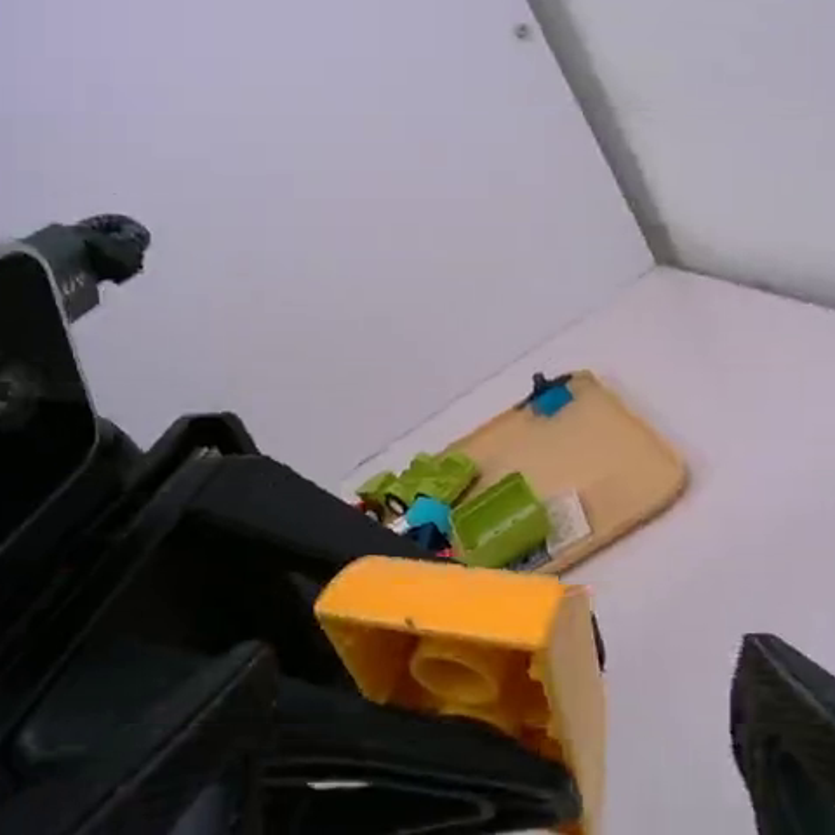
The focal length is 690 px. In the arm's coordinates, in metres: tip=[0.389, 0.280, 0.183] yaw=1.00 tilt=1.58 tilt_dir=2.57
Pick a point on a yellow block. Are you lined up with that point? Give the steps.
Yellow block: at (440, 601)
Where the gripper would land if lowered straight down: (509, 675)
Gap right in the image ≈ -0.001 m
Gap up in the image ≈ -0.001 m
Image right, in the arm's axes = (cos(yaw), sin(yaw)) = (cos(1.00), sin(1.00)) = (0.540, 0.841)
Image up, in the arm's axes = (-sin(yaw), cos(yaw)) = (-0.841, 0.540)
Move = gap right × image right + gap up × image up = -0.001 × (0.540, 0.841) + (-0.001) × (-0.841, 0.540) = (0.000, -0.001) m
Goal = tip + move = (0.389, 0.280) + (0.000, -0.001) = (0.389, 0.279) m
Distance to move = √(0.000² + (-0.001)²) = 0.001 m
Lined up (within 0.02 m)? 0.001 < 0.02, so yes
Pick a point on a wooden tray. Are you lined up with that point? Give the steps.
Wooden tray: at (656, 491)
Where the gripper would land if lowered straight down: (509, 675)
Gap right in the image ≈ 0.002 m
Gap up in the image ≈ 0.345 m
Image right, in the arm's axes = (cos(yaw), sin(yaw)) = (cos(1.00), sin(1.00)) = (0.540, 0.841)
Image up, in the arm's axes = (-sin(yaw), cos(yaw)) = (-0.841, 0.540)
Move = gap right × image right + gap up × image up = 0.002 × (0.540, 0.841) + 0.345 × (-0.841, 0.540) = (-0.289, 0.188) m
Goal = tip + move = (0.389, 0.280) + (-0.289, 0.188) = (0.100, 0.468) m
Distance to move = √((-0.289)² + 0.188²) = 0.345 m
Lined up (within 0.02 m)? 0.345 ≥ 0.02, so no
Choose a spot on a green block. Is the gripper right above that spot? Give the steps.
Green block: at (501, 521)
Where the gripper would land if lowered straight down: (509, 675)
Gap right in the image ≈ -0.109 m
Gap up in the image ≈ 0.354 m
Image right, in the arm's axes = (cos(yaw), sin(yaw)) = (cos(1.00), sin(1.00)) = (0.540, 0.841)
Image up, in the arm's axes = (-sin(yaw), cos(yaw)) = (-0.841, 0.540)
Move = gap right × image right + gap up × image up = -0.109 × (0.540, 0.841) + 0.354 × (-0.841, 0.540) = (-0.357, 0.099) m
Goal = tip + move = (0.389, 0.280) + (-0.357, 0.099) = (0.032, 0.379) m
Distance to move = √((-0.357)² + 0.099²) = 0.370 m
Lined up (within 0.02 m)? 0.370 ≥ 0.02, so no
